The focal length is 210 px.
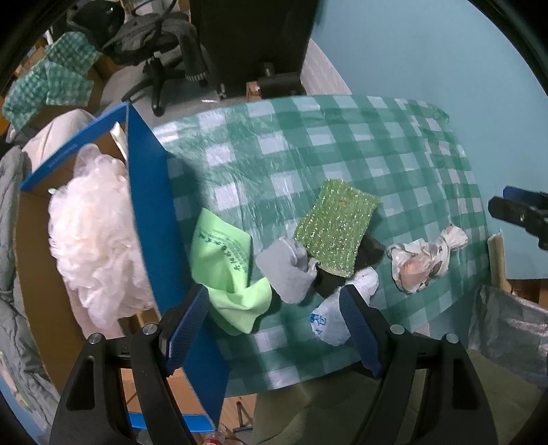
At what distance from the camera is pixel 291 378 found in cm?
21.7

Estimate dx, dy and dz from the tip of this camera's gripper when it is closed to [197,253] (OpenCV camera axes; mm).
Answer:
(-73, -11, 66)

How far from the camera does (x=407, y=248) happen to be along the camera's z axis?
235mm

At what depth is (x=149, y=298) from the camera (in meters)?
0.15

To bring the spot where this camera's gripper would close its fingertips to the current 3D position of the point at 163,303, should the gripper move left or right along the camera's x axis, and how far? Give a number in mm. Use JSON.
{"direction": "left", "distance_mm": 78}

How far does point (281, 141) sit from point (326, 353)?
27.8 cm

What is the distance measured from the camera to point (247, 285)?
0.23 metres

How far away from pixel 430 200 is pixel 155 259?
0.37m

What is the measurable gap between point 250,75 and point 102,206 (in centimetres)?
110.7

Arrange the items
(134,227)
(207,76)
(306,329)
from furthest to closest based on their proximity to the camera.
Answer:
1. (207,76)
2. (306,329)
3. (134,227)

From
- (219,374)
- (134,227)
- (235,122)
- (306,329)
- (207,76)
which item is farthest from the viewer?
(207,76)

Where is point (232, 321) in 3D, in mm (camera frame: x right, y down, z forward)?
(-41, 92, 196)

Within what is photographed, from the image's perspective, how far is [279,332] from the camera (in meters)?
0.23

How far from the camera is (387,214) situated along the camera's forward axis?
0.844 feet

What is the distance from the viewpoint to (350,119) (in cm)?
27.5

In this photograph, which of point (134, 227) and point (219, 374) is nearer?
point (134, 227)

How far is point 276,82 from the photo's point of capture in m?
0.85

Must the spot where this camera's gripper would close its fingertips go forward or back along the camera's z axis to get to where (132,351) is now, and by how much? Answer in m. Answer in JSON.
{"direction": "back", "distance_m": 0.075}

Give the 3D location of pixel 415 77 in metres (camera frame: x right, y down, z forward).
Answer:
(0.354, -0.376, 0.324)

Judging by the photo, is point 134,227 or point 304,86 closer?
point 134,227

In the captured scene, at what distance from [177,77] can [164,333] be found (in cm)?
144.3

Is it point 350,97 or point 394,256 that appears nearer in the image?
point 394,256

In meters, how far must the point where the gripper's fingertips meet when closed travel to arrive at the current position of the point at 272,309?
0.11

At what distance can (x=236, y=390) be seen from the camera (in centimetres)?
20.9

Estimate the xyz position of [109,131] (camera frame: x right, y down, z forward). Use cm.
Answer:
(-17.2, -10.3, 15.3)

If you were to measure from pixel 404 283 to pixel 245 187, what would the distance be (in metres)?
0.23

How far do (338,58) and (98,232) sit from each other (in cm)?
89.5
